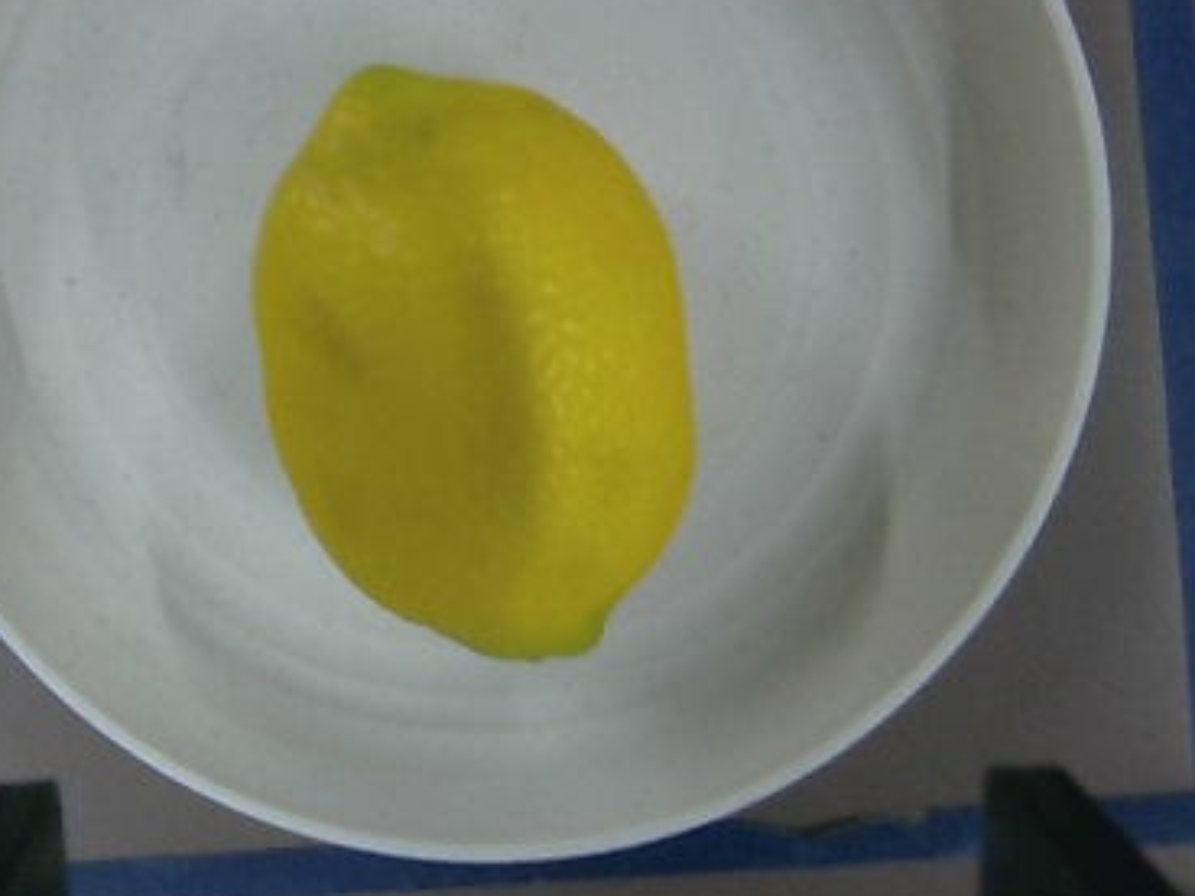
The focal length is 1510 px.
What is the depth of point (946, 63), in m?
0.242
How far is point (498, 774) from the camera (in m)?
0.261
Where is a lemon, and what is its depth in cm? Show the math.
Pixel: (465, 274)
Opposite edges: (451, 80), (496, 652)
Span in pixels = sqrt((496 - 451)^2 + (652 - 80)^2) = 574 px
Real span ≈ 8.4 cm
Depth = focal length * real span / span in pixels = 1510 * 8.4 / 574 = 22.1 cm
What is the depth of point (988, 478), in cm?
24.1
